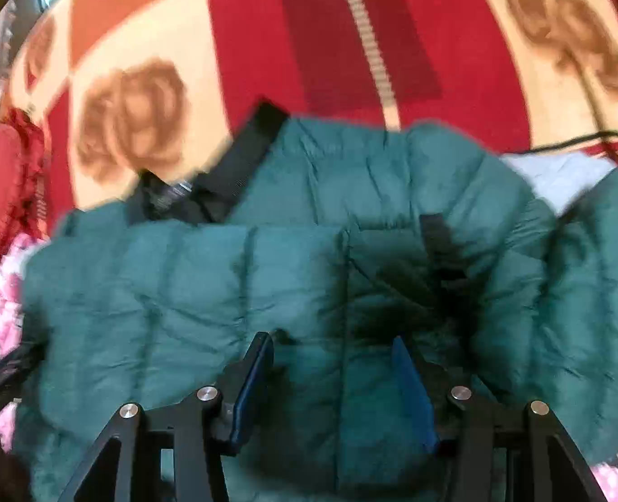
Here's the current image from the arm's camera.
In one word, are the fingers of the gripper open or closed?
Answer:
Open
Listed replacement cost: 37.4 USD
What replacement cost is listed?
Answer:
37.4 USD
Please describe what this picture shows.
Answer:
A black two-fingered gripper is positioned over a dark teal quilted garment lying in front of a red and cream blanket with a rose pattern.
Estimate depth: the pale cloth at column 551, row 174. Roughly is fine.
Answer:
Approximately 15 cm
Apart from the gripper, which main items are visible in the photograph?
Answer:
Teal quilted garment, rose-patterned blanket, pale fabric
